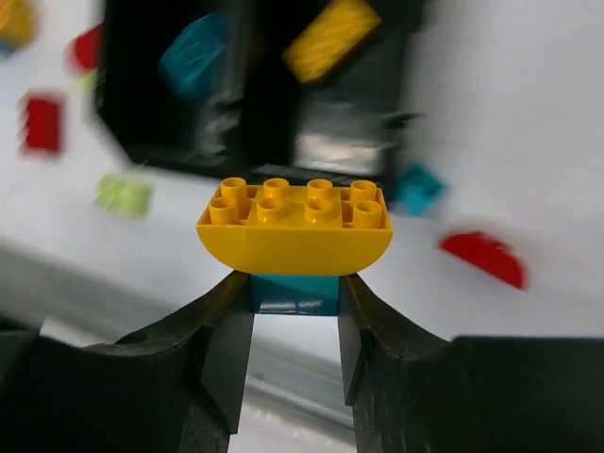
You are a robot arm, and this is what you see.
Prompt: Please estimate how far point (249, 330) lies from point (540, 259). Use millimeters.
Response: about 242 millimetres

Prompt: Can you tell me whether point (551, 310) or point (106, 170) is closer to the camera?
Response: point (551, 310)

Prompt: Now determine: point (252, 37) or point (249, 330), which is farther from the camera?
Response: point (252, 37)

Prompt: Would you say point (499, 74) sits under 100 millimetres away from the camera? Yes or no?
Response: no

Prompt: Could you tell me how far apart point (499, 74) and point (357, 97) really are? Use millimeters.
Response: about 107 millimetres

